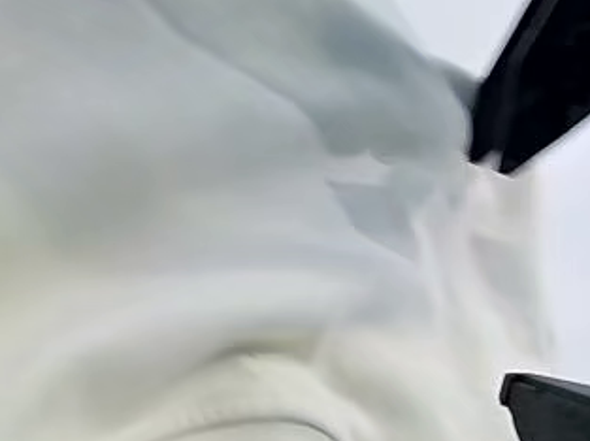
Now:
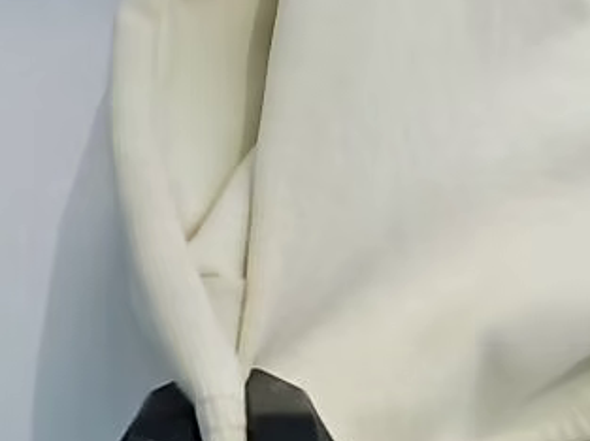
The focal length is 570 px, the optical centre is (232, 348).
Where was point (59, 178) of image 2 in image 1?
out of view
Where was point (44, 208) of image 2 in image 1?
out of view
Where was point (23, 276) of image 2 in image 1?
out of view
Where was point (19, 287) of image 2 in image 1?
out of view
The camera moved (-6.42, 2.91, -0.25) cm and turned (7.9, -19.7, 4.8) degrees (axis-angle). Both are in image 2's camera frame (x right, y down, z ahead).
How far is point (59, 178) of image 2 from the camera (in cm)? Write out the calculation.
Same point in image 1: out of view, so can't triangulate
Estimated depth ≈ 14.0 cm
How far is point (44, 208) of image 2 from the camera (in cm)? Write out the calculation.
Same point in image 1: out of view, so can't triangulate
Estimated depth ≈ 13.6 cm
